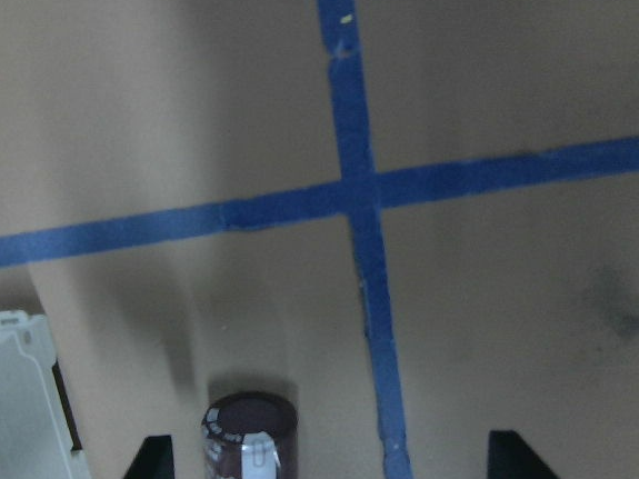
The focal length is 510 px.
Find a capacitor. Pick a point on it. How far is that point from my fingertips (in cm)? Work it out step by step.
Where the fingertips would meet: at (326, 445), depth ≈ 16.0 cm
Capacitor: at (247, 426), depth ≈ 15.8 cm
Forward = object depth - fingertip depth = 15.8 - 16.0 = -0.2 cm
Right of the fingertips ≈ -2.4 cm
Down from the fingertips ≈ -0.7 cm
Total distance = √(forward² + right² + down²) = √((-0.2)² + (-2.4)² + (-0.7)²) = 2.5 cm
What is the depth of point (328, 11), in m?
0.142
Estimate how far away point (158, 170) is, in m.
0.156
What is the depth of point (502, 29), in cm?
14.2
